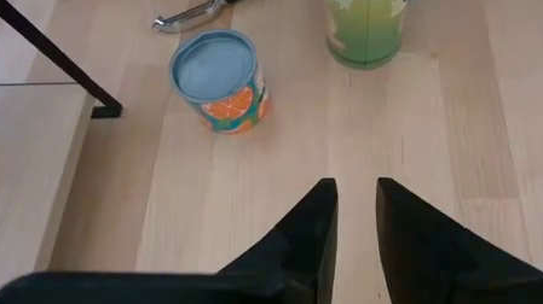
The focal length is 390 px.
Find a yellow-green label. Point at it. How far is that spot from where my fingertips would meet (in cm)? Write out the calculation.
Where the fingertips would meet: at (354, 193), depth ≈ 11.0 cm
Yellow-green label: at (364, 29), depth ≈ 29.1 cm
Forward = object depth - fingertip depth = 29.1 - 11.0 = 18.1 cm
Right of the fingertips ≈ 2.5 cm
Down from the fingertips ≈ -9.0 cm
Total distance = √(forward² + right² + down²) = √(18.1² + 2.5² + (-9.0)²) = 20.4 cm
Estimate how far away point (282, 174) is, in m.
0.305
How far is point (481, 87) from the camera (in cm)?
32.5
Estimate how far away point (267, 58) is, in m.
0.352
